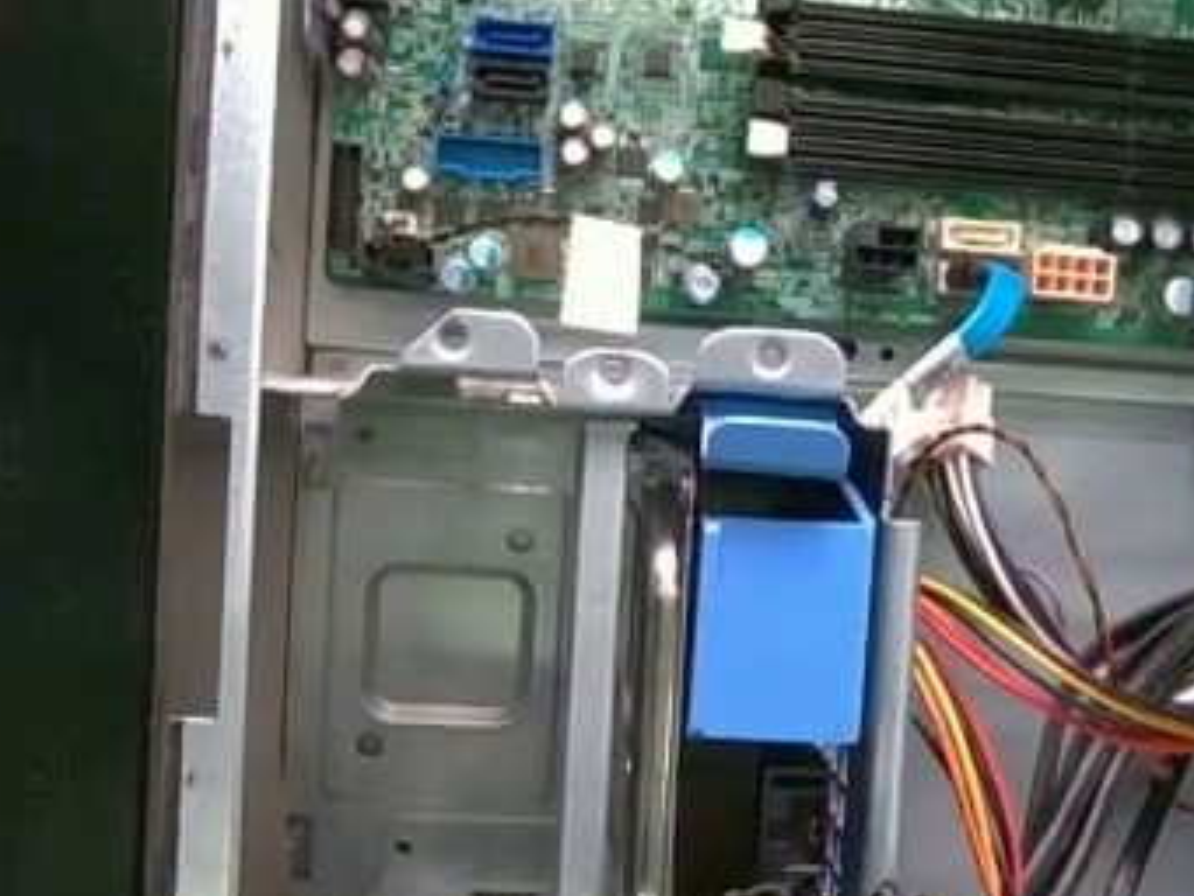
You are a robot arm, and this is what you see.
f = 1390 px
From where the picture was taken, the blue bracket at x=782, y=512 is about 164 millimeters away.
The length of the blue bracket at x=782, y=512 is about 40 millimeters.
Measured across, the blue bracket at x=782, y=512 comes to 21 millimeters.
